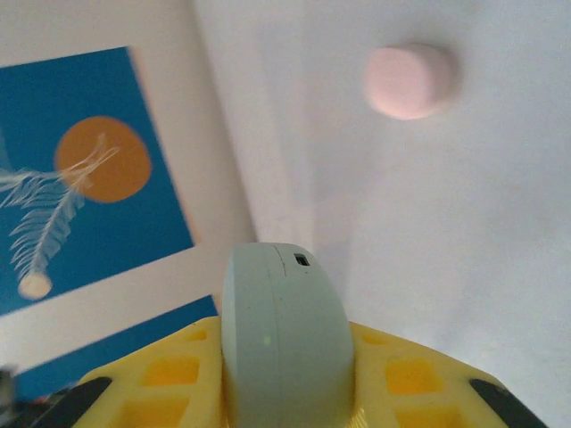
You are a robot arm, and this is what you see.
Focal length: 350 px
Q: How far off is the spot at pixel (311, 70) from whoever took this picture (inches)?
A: 13.2 inches
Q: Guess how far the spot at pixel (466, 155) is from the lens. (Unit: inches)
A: 8.2 inches
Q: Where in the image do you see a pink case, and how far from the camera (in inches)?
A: (409, 80), 7.8 inches
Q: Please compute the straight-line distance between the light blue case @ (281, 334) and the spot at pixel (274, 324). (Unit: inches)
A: 0.1 inches
